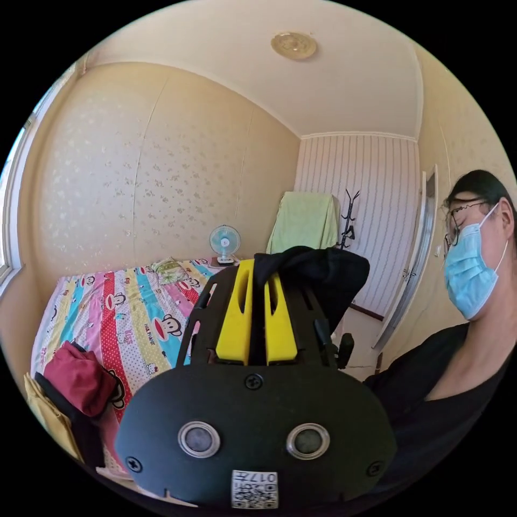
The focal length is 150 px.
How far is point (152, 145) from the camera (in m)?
0.964
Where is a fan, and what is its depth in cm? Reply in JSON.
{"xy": [225, 241], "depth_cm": 160.0}
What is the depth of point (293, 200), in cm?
222.1
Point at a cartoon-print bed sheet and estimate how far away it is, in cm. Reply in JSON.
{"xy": [133, 323], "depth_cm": 63.2}
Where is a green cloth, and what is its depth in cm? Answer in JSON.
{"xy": [309, 219], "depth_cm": 206.7}
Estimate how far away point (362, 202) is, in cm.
178.6
